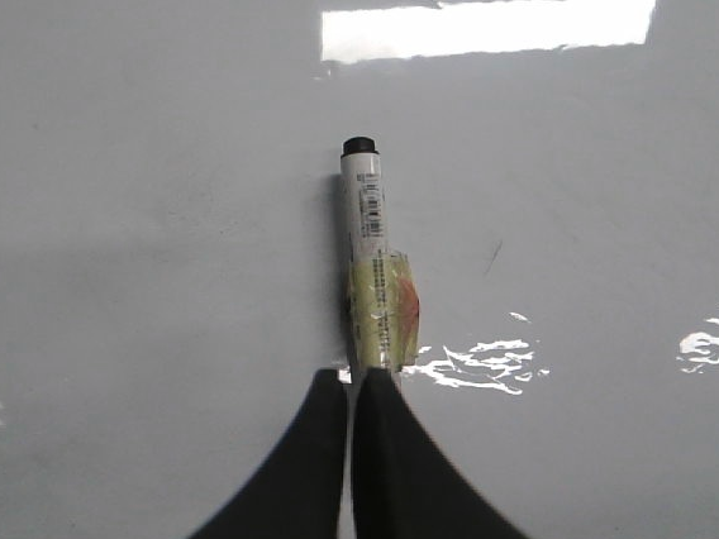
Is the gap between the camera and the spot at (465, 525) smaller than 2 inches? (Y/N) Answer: N.
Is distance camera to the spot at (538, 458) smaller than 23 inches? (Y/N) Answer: Y.
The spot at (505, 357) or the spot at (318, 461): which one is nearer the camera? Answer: spot at (318, 461)
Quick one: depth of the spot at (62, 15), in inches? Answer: 10.3
